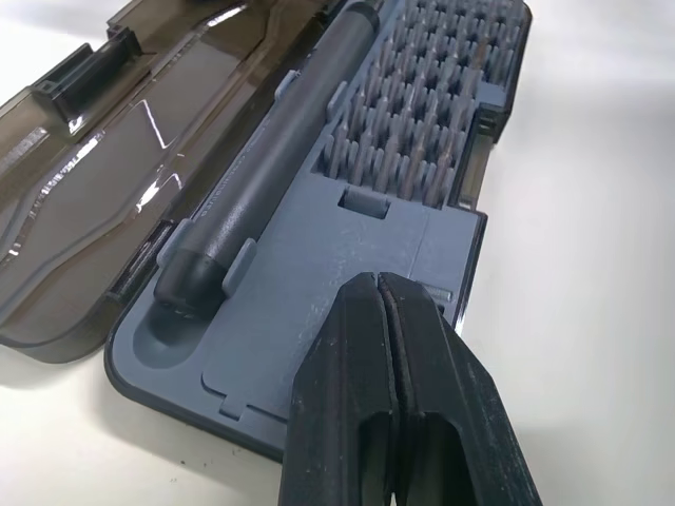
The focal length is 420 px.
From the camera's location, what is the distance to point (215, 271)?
0.098 metres

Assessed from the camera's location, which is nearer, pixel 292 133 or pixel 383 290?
pixel 383 290

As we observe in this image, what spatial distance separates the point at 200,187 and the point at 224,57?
0.073m

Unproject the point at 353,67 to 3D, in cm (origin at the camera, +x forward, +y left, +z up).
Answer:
(14.9, -0.6, 6.7)

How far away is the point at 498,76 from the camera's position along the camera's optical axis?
14.8cm

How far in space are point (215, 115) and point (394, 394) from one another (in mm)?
128

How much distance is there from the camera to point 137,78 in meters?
0.166

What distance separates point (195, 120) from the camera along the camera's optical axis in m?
0.150

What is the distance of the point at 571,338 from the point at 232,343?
0.282ft

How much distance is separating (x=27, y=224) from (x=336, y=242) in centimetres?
9.3

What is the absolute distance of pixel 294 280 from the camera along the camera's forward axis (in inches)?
4.16

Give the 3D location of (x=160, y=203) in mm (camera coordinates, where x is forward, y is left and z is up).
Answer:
(128, 54, 15)

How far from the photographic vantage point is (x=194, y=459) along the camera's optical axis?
0.097 meters

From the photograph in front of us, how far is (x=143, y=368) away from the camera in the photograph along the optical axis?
9.2 centimetres

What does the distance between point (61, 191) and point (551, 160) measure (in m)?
0.160

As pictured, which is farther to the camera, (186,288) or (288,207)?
(288,207)

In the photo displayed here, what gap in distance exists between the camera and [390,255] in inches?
4.36

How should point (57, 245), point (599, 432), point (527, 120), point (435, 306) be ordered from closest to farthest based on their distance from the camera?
point (435, 306), point (599, 432), point (57, 245), point (527, 120)

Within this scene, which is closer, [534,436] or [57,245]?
[534,436]

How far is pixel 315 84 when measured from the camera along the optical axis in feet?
0.447

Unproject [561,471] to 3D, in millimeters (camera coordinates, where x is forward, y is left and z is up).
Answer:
(91, -50, -49)

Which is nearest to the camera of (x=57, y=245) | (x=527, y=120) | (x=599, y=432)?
(x=599, y=432)

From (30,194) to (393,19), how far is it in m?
0.147
